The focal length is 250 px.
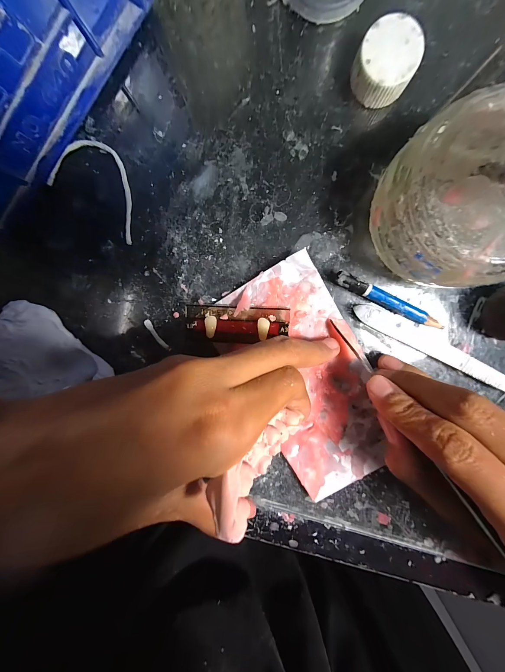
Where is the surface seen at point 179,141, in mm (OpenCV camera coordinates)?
(-41, -109, 141)

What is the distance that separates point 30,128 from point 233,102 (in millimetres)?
104

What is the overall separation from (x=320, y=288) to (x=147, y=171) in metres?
0.119

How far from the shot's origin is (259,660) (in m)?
0.135

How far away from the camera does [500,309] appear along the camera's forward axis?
0.135 metres

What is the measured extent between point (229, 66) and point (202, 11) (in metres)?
0.027

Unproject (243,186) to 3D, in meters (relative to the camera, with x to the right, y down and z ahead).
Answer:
(-0.005, -0.084, 0.141)

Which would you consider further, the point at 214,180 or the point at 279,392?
the point at 214,180

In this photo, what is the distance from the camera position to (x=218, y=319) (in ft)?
0.475

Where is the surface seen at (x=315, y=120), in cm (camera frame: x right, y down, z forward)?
(3.4, -11.6, 13.5)

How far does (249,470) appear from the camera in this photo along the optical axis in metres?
0.095

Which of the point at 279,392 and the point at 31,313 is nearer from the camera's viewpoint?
the point at 279,392

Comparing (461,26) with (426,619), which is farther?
(426,619)

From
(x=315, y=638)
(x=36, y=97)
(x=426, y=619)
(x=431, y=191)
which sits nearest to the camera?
(x=431, y=191)

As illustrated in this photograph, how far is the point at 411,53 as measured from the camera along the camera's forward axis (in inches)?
4.51

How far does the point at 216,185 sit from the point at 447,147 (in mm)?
106

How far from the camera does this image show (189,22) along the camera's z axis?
5.18 inches

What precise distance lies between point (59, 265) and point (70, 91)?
3.59 inches

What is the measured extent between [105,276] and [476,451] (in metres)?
0.201

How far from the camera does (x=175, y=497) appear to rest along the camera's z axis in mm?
99

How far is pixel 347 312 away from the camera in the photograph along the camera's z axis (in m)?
0.150

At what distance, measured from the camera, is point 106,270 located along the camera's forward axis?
153mm

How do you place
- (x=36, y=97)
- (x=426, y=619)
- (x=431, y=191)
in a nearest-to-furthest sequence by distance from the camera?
(x=431, y=191) → (x=36, y=97) → (x=426, y=619)
